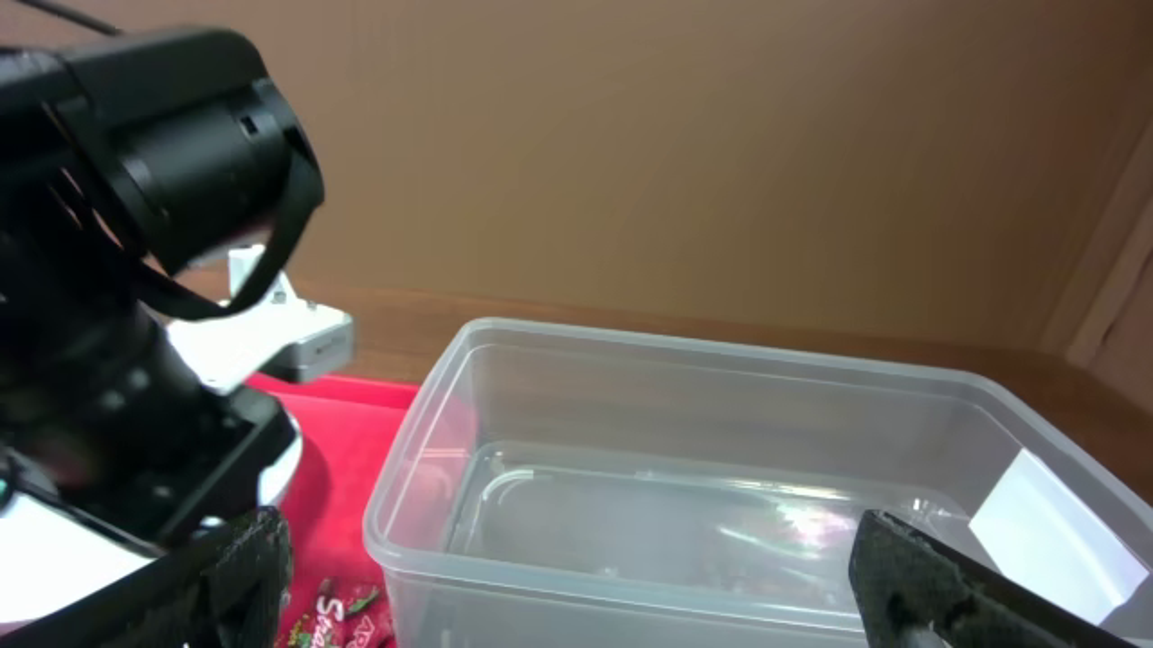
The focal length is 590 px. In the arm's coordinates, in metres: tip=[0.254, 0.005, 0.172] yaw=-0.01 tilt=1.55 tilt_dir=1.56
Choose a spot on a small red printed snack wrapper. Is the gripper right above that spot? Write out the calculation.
Small red printed snack wrapper: pixel (346, 621)
Going straight down, the gripper lands: below the picture
Gap right in the picture ≈ -0.085 m
Gap up in the picture ≈ 0.106 m
Picture right, in the arm's axes = (cos(yaw), sin(yaw)) = (cos(-0.01), sin(-0.01)) = (1.000, -0.010)
Picture up, in the arm's axes = (-sin(yaw), cos(yaw)) = (0.010, 1.000)
Move = gap right × picture right + gap up × picture up = -0.085 × (1.000, -0.010) + 0.106 × (0.010, 1.000) = (-0.084, 0.107) m
Target = tip + move = (0.254, 0.005) + (-0.084, 0.107) = (0.170, 0.112) m
Distance to move = √((-0.084)² + 0.107²) = 0.136 m
Lined up (within 0.02 m)? 0.136 ≥ 0.02, so no
